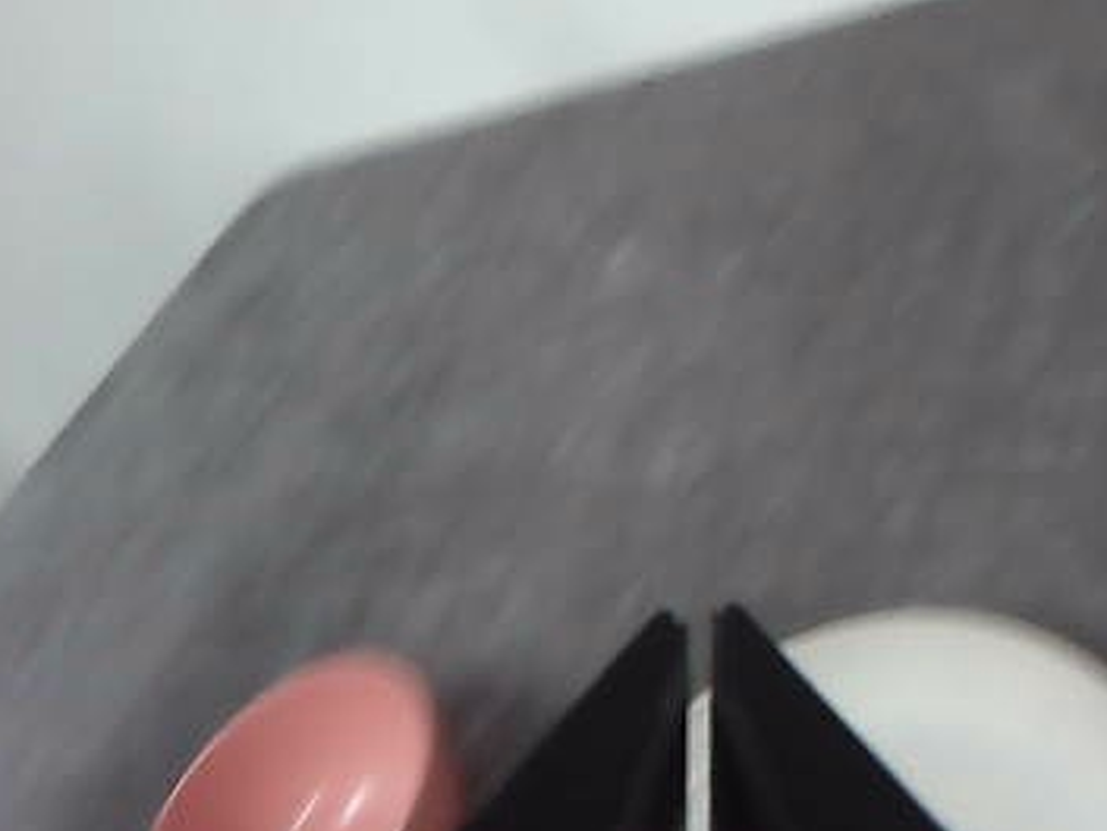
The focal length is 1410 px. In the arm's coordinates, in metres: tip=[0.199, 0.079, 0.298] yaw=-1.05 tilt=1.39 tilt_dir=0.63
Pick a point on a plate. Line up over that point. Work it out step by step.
Plate: pixel (1045, 797)
Spot straight below the gripper: below the image
Offset right in the image ~ -0.036 m
Offset up in the image ~ 0.188 m
Image right, in the arm's axes = (cos(yaw), sin(yaw)) = (cos(-1.05), sin(-1.05)) = (0.498, -0.867)
Image up, in the arm's axes = (-sin(yaw), cos(yaw)) = (0.867, 0.498)
Move = offset right * image right + offset up * image up = -0.036 * (0.498, -0.867) + 0.188 * (0.867, 0.498) = (0.145, 0.125) m
New position = tip + move = (0.199, 0.079) + (0.145, 0.125) = (0.344, 0.204) m
Distance to move = sqrt(0.145**2 + 0.125**2) = 0.191 m
Already lined up (within 0.02 m)? 0.191 >= 0.02, so no
